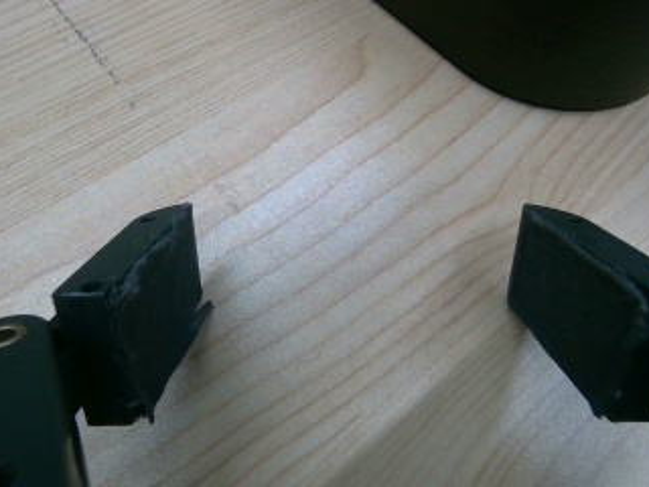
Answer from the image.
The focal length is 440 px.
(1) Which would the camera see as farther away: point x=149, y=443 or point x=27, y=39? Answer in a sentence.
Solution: For point x=149, y=443 versus point x=27, y=39, the deeper object is point x=27, y=39.
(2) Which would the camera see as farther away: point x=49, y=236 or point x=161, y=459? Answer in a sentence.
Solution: For point x=49, y=236 versus point x=161, y=459, the deeper object is point x=49, y=236.
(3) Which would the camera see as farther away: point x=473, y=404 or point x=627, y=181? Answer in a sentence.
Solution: For point x=473, y=404 versus point x=627, y=181, the deeper object is point x=627, y=181.
